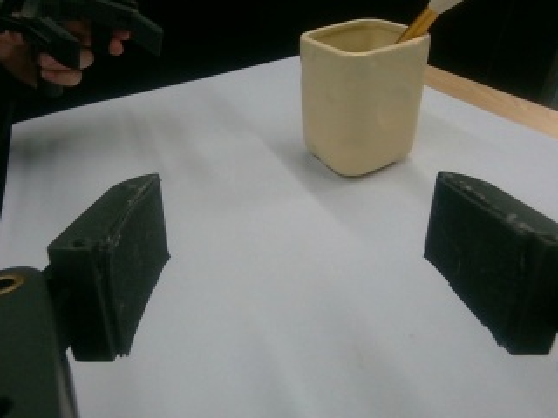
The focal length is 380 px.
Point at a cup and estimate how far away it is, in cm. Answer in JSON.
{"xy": [361, 68], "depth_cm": 27.2}
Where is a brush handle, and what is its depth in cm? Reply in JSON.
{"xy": [415, 28], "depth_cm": 29.0}
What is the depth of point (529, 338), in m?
0.075
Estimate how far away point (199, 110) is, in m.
0.485
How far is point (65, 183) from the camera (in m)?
0.375
